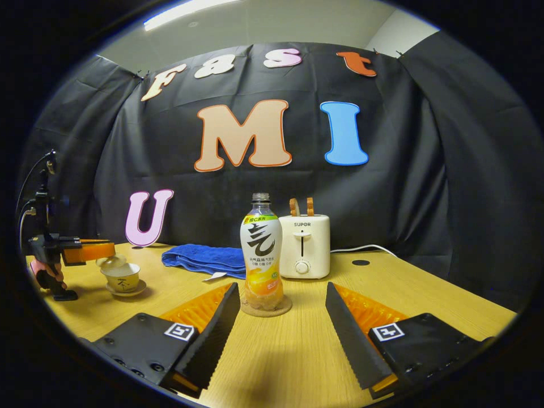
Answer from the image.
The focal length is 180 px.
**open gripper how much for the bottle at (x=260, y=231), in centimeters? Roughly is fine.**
Around 5 centimeters across.

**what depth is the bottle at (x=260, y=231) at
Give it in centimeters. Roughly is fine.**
Estimated at 25 centimeters.

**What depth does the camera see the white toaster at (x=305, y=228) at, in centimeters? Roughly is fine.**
Maybe 39 centimeters.

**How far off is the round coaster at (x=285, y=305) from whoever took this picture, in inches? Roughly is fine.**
Close to 11 inches.

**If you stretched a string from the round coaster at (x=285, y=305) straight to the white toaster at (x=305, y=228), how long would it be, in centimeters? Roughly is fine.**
Straight line: 19 centimeters.

